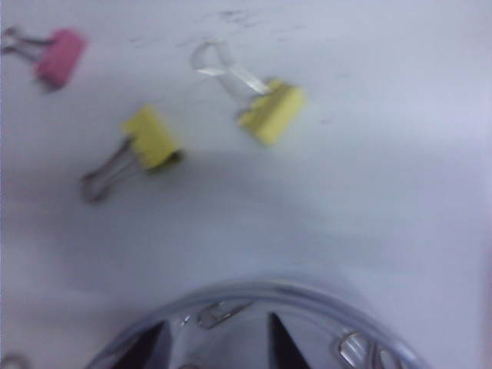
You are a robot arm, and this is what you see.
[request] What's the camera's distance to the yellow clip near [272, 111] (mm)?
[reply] 139 mm, roughly.
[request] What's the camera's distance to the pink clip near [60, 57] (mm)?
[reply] 165 mm, roughly.
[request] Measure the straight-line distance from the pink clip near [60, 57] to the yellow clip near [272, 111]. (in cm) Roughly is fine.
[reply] 11 cm or so.
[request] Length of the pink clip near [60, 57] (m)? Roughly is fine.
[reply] Around 0.03 m, longest side.
